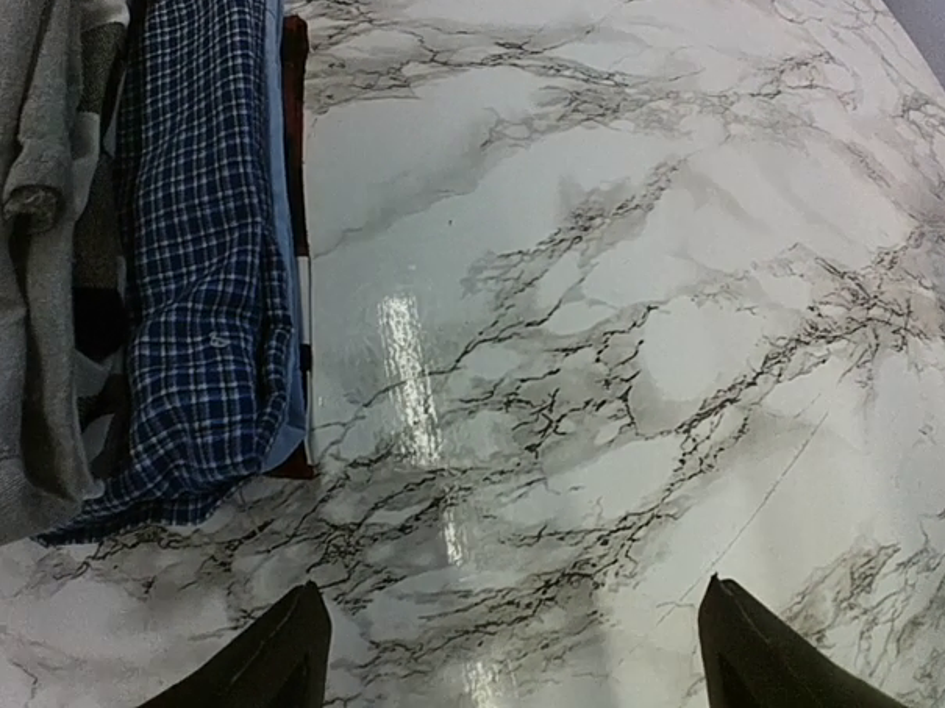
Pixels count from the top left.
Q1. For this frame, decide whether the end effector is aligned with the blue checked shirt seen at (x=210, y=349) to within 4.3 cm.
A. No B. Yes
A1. A

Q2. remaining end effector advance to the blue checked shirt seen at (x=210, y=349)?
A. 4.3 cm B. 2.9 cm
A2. A

